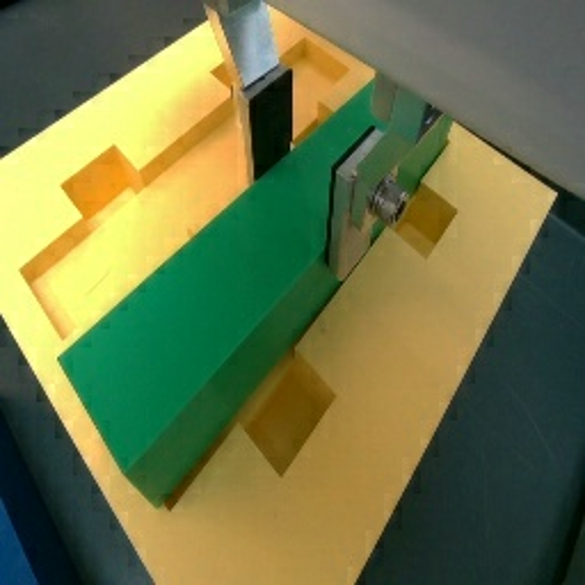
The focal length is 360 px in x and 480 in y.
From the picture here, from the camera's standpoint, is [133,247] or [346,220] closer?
[346,220]

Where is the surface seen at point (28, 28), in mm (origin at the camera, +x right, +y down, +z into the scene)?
(-240, -184, 329)

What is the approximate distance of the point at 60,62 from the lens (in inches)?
12.27

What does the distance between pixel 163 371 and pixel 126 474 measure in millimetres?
23

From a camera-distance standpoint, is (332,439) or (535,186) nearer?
(332,439)

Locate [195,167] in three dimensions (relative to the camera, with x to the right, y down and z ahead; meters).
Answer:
(-0.053, -0.054, 0.206)

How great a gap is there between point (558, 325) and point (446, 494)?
116 mm

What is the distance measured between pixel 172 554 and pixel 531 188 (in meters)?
0.217

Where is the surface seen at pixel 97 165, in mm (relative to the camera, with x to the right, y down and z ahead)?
(-104, -53, 196)

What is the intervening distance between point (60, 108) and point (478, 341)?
0.326 metres

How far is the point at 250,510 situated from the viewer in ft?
0.414

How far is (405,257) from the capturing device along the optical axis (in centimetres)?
17.2

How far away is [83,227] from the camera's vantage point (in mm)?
180

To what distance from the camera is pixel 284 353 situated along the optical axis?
0.499ft

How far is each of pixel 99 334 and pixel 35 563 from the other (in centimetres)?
8.3

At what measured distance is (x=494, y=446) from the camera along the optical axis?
7.53 inches

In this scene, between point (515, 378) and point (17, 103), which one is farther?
point (17, 103)

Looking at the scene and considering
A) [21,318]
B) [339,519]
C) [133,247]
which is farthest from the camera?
[133,247]

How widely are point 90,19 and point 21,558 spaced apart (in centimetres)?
35.2

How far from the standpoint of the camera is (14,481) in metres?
0.159

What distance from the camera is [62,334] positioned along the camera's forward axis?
0.531 feet

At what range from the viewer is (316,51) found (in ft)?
0.800

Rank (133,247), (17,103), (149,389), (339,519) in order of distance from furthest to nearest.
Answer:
1. (17,103)
2. (133,247)
3. (339,519)
4. (149,389)
